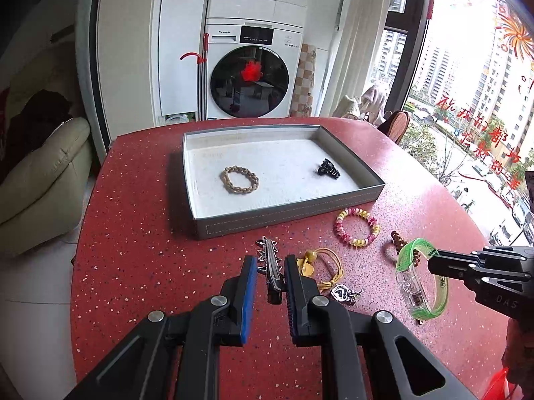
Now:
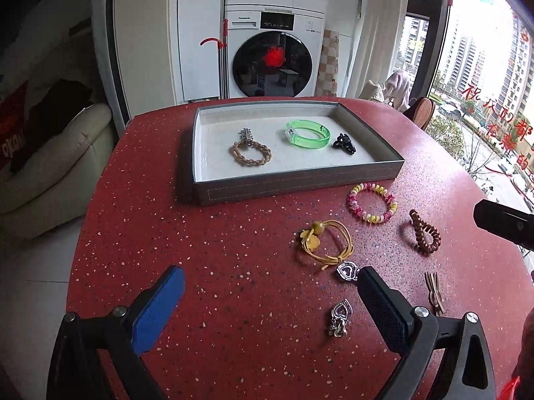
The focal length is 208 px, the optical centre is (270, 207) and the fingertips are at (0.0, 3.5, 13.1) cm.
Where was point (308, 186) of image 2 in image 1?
[298, 215]
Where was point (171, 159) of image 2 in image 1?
[161, 187]
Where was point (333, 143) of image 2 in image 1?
[318, 169]
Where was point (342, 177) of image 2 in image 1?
[328, 205]
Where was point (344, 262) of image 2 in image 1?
[336, 285]
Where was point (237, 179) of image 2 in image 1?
[234, 214]
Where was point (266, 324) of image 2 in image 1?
[274, 347]
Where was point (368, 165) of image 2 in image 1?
[352, 193]
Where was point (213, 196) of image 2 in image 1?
[211, 230]
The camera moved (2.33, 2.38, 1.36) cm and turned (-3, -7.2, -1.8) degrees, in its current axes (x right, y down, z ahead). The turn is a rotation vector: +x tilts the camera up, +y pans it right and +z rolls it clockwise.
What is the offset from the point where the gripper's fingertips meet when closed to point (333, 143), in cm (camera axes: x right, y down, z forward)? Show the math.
Same point in image 1: (318, 169)
Lens distortion: too large to triangulate
Depth by eye ≈ 31.7 cm
Right of the camera ≈ 10.2 cm
Down from the camera ≈ -10.5 cm
Offset = (right, down, depth) − fingertips = (10.2, -10.5, 31.7) − (0.0, 3.5, 13.1) = (10.2, -14.0, 18.6) cm
Between the fingers? no
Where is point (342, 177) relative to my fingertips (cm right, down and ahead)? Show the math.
Same point in image 1: (328, 205)
Lens distortion: too large to triangulate
Depth by eye ≈ 24.7 cm
Right of the camera ≈ 8.9 cm
Down from the camera ≈ -3.8 cm
Offset = (right, down, depth) − fingertips = (8.9, -3.8, 24.7) − (0.0, 3.5, 13.1) = (8.9, -7.3, 11.6) cm
Between the fingers? no
